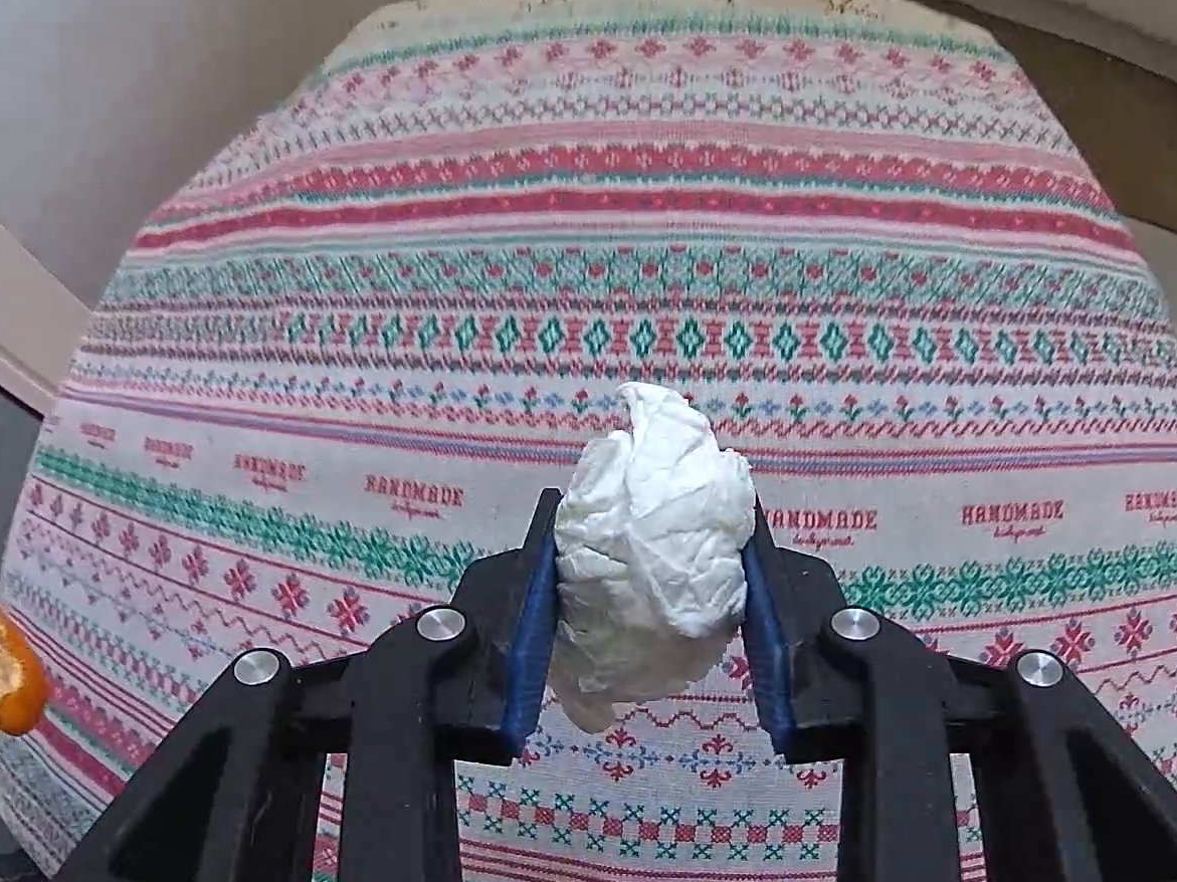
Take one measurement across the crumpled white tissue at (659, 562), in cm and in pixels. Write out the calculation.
Physical size ~ 3.0 cm
Endpoints: (559, 551), (744, 573)
Apparent size = sqrt((744 - 559)**2 + (573 - 551)**2) = 186 px
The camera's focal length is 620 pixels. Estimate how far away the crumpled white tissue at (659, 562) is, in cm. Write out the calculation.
Depth = focal length * physical size / apparent size = 620 * 3.0 / 186 = 10.0 cm
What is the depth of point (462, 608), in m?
0.081
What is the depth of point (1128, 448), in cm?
19.1
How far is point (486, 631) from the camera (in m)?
0.076
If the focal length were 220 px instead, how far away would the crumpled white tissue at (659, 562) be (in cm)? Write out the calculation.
Depth = focal length * physical size / apparent size = 220 * 3.0 / 186 = 3.5 cm
